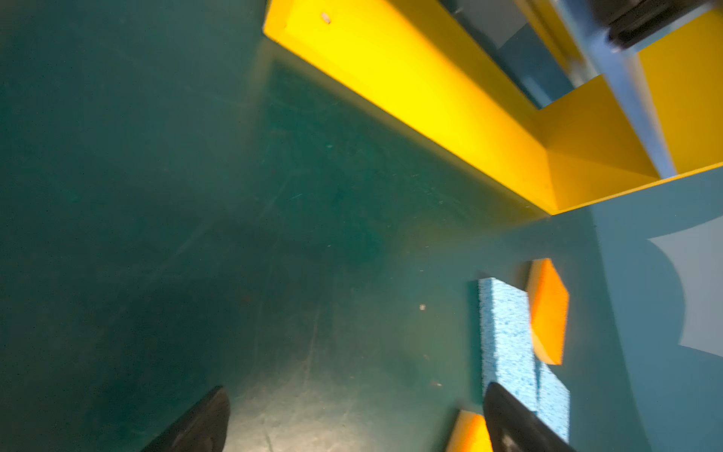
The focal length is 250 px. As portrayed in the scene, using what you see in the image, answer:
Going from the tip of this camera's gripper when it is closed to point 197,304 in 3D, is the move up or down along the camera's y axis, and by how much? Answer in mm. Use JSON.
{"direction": "up", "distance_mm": 24}

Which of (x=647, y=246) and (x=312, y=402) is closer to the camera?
(x=312, y=402)

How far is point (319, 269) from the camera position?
0.172 m

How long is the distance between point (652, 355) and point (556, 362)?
43.4cm

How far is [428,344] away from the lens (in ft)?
0.716

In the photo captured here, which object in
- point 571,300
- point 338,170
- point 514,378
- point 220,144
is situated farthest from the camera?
point 571,300

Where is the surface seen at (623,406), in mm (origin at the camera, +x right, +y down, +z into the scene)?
(512, 280, 481)

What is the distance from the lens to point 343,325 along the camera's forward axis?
0.174 metres

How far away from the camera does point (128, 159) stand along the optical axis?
0.416ft

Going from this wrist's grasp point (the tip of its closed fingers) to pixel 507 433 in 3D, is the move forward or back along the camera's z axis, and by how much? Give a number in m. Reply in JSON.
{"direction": "back", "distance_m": 0.018}

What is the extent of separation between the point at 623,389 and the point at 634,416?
0.212ft

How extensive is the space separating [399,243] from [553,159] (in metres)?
0.406

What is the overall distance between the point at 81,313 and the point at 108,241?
3.0cm

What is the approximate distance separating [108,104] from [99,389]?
0.126m

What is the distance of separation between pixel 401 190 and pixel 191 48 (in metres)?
0.177

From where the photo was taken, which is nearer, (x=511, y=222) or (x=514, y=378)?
(x=514, y=378)

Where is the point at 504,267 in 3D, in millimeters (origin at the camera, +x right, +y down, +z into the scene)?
(188, 22, 321)

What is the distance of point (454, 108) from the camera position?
0.996 feet

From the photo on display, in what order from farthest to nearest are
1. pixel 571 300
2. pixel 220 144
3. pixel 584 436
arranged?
pixel 571 300 > pixel 584 436 > pixel 220 144

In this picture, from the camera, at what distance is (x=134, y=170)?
127mm

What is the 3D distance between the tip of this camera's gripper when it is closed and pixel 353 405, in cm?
8.7

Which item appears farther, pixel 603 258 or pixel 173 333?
pixel 603 258

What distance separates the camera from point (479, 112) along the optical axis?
0.339 metres

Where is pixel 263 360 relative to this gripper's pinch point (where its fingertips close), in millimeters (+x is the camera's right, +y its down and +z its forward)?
(-51, 8, 49)

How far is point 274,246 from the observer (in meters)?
0.158

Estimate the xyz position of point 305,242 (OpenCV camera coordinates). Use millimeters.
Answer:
(-34, -3, 170)

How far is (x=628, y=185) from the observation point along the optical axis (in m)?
0.362
